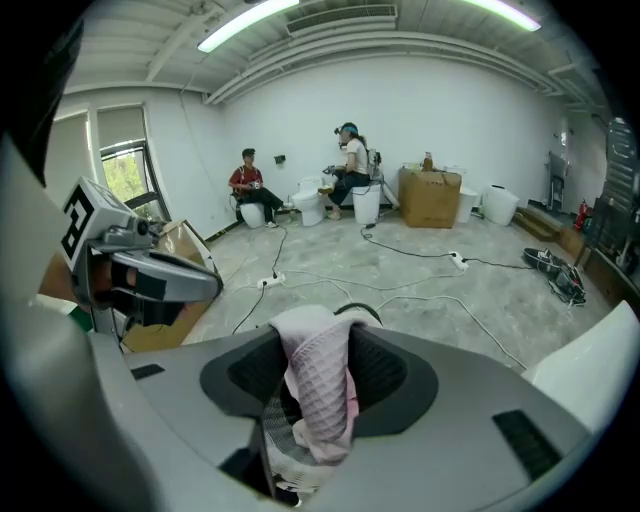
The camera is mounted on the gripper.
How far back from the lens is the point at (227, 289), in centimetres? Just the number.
116.4

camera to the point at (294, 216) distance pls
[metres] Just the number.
2.681

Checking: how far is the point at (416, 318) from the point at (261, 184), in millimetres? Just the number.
2507

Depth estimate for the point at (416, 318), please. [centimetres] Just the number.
71.0

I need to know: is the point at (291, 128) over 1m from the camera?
Yes.

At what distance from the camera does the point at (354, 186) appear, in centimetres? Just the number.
175.7

